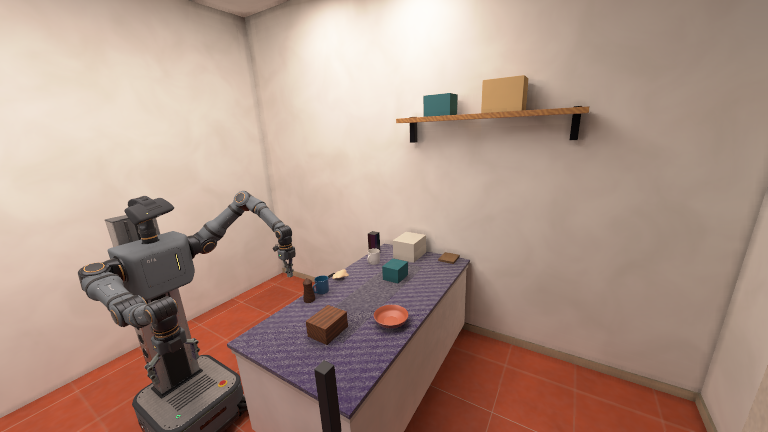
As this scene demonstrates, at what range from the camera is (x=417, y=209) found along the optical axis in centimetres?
236.5

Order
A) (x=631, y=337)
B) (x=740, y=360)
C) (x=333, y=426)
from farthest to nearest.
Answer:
1. (x=631, y=337)
2. (x=740, y=360)
3. (x=333, y=426)

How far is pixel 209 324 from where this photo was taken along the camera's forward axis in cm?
262.6

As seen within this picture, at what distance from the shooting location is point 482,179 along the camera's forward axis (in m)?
2.035

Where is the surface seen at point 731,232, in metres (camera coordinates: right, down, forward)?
(1.709, 0.081, 1.465)

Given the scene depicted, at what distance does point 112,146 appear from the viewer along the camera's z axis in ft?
6.929

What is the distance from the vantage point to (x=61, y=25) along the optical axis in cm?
184.4

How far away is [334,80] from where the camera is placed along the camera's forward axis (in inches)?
96.87

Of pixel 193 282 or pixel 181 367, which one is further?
pixel 193 282

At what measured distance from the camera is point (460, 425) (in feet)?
5.392

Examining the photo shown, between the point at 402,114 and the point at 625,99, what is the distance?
4.305 ft

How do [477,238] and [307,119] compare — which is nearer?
[477,238]

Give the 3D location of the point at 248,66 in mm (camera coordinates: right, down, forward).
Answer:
(-1318, -1454, 2896)

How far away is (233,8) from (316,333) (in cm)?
282.6

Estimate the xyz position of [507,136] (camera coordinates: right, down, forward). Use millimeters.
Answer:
(781, -503, 1883)

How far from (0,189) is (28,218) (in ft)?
0.658

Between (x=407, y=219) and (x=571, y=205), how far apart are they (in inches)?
44.93

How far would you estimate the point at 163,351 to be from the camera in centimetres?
90.4

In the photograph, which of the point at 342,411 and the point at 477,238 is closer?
the point at 342,411

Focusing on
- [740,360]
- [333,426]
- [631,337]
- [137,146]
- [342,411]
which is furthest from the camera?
[137,146]

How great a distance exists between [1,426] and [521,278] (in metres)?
3.331

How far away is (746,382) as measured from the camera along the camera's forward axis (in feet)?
4.362

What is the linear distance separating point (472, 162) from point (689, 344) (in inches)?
62.78
